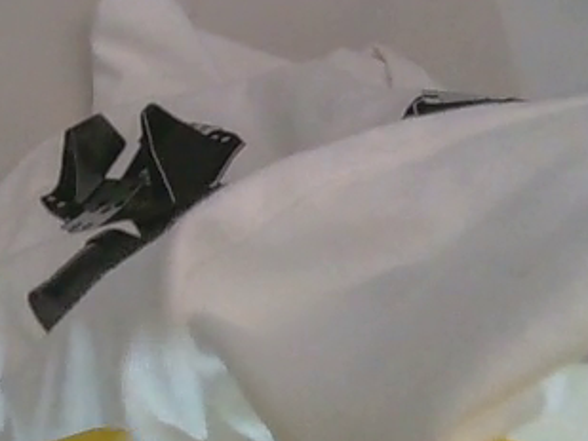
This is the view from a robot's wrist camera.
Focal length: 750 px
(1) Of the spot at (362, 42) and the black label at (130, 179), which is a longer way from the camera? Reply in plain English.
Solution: For the spot at (362, 42) versus the black label at (130, 179), the deeper object is the spot at (362, 42).
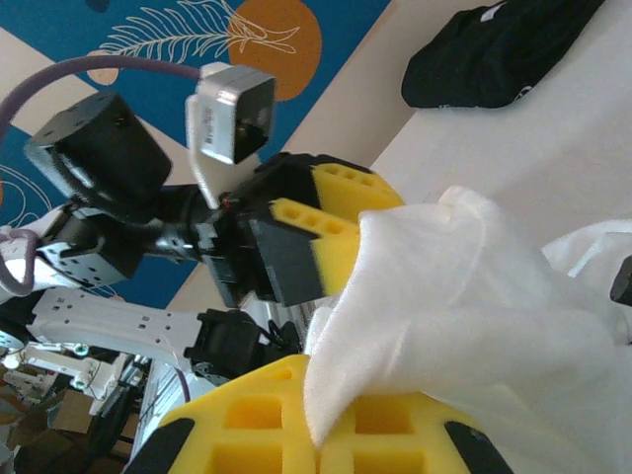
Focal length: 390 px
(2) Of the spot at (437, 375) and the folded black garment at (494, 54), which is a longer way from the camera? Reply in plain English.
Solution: For the spot at (437, 375) versus the folded black garment at (494, 54), the deeper object is the folded black garment at (494, 54).
